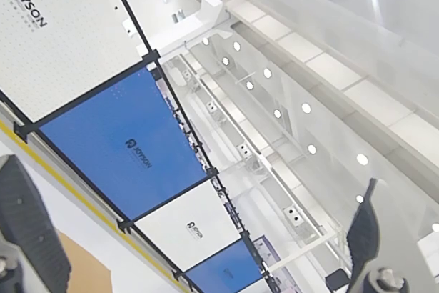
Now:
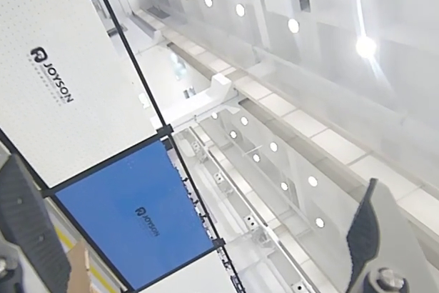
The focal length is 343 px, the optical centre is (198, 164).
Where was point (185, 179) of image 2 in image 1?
[176, 109]
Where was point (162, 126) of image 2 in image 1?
[148, 52]
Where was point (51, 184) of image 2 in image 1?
[33, 119]
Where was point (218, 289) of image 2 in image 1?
[213, 216]
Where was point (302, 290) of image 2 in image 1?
[293, 213]
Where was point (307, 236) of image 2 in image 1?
[299, 163]
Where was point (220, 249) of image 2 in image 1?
[214, 178]
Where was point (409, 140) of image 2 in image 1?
[407, 63]
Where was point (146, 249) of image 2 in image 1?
[139, 181]
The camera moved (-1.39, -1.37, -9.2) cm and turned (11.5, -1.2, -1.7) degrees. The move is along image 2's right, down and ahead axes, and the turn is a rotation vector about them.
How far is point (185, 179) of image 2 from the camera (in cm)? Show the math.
Match in image 1: (176, 109)
Lens distortion: small
Corrected for the turn = (176, 109) rotated by (-11.5, 1.2, 1.7) degrees = (184, 178)
Shift in x = 184 - 185 = -1 px, too small to triangulate
Estimated depth ≈ 305.2 cm
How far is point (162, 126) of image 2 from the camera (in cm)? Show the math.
Match in image 1: (148, 52)
Lens distortion: small
Corrected for the turn = (148, 52) rotated by (-11.5, 1.2, 1.7) degrees = (160, 123)
Shift in y = 123 - 126 = -3 px, too small to triangulate
Estimated depth ≈ 271.0 cm
